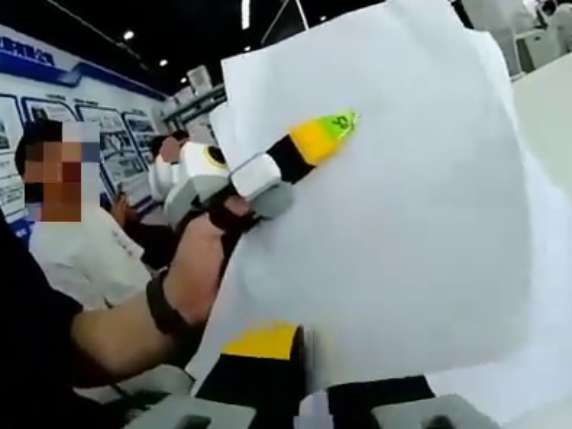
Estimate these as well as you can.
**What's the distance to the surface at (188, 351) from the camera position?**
Close to 26.0 centimetres.

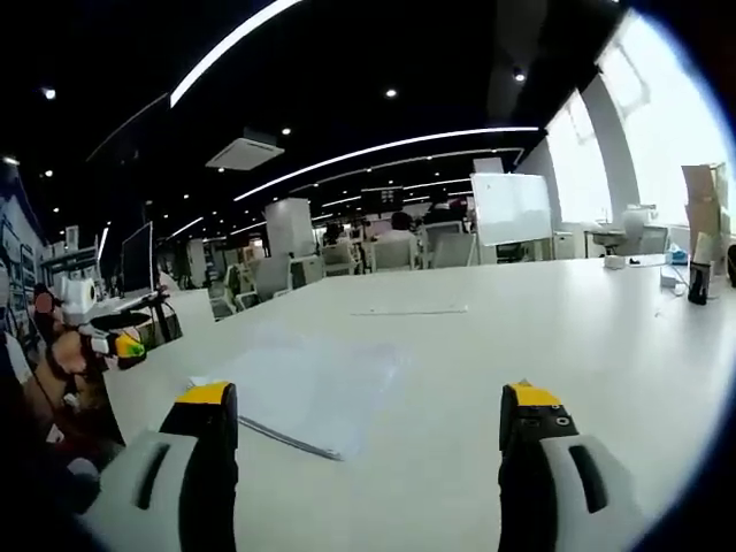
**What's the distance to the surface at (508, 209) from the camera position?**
Close to 174.4 centimetres.

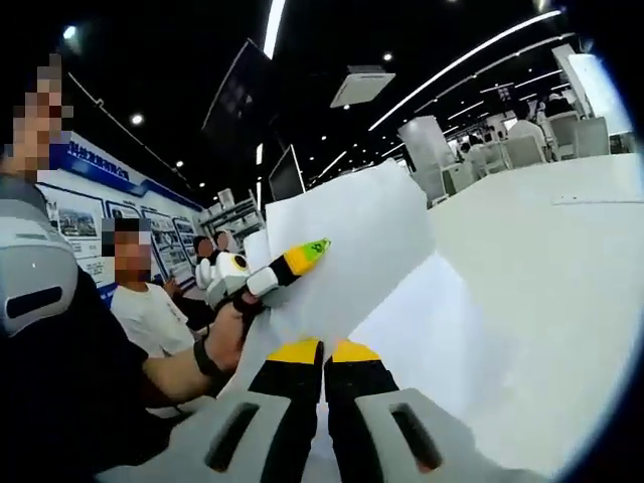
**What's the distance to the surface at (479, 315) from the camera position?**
Close to 14.9 centimetres.

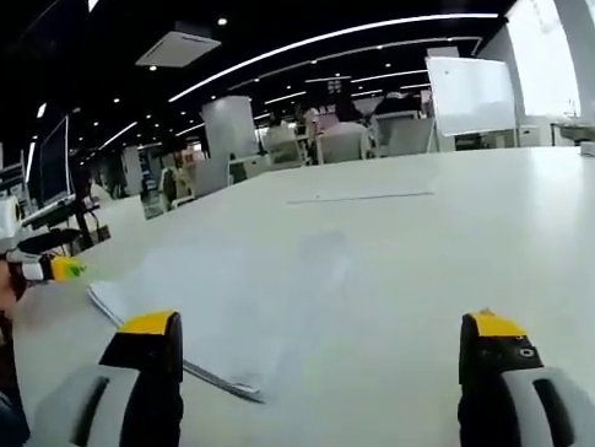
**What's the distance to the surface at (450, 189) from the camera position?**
Close to 41.2 centimetres.

